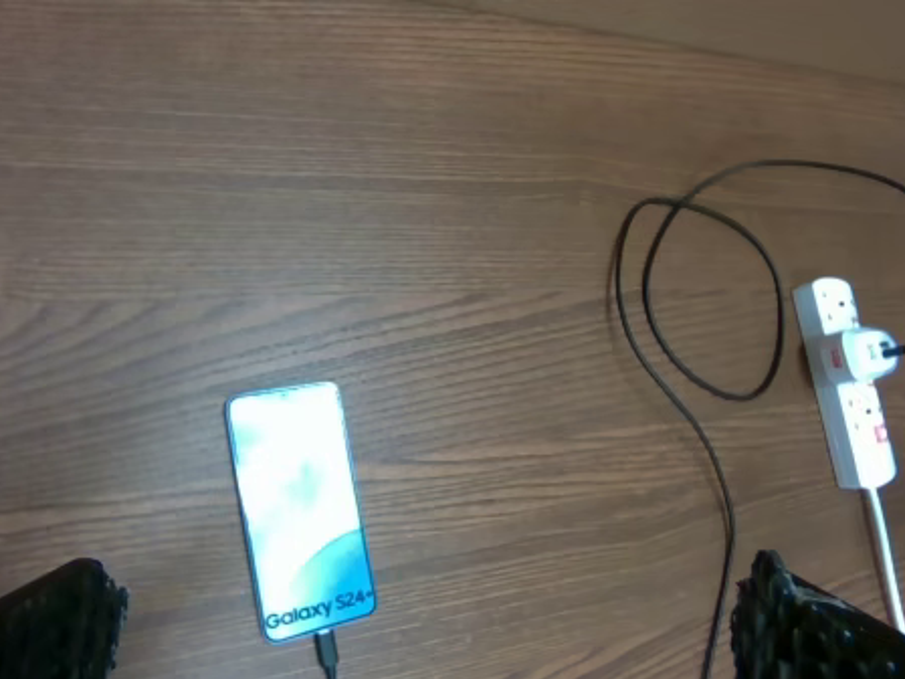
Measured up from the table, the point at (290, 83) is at 0.0cm.
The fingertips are 35.4cm off the table.
